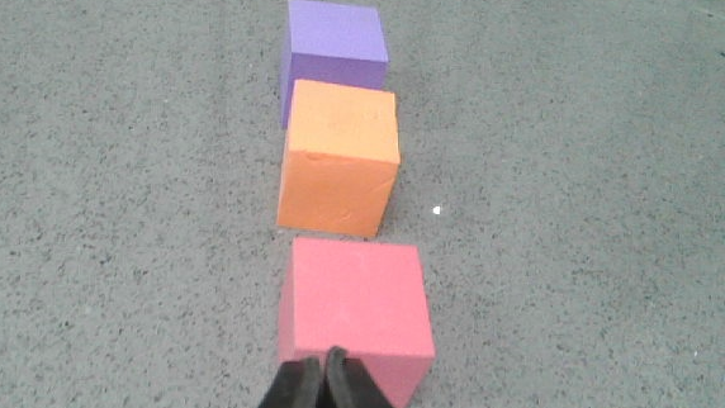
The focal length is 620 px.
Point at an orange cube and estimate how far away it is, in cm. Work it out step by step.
Position in the image: (340, 155)
Opposite edges: (331, 231), (352, 86)
Size in the image = √((352 - 331)² + (231 - 86)²) = 147 px
Physical size ≈ 8.4 cm
Depth = focal length · physical size / size in the image = 620 · 8.4 / 147 = 35.4 cm
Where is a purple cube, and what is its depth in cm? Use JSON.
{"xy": [335, 41], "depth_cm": 39.1}
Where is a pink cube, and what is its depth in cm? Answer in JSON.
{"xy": [354, 297], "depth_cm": 27.0}
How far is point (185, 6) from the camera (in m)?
0.496
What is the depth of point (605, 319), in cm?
36.1
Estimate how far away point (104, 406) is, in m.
0.284
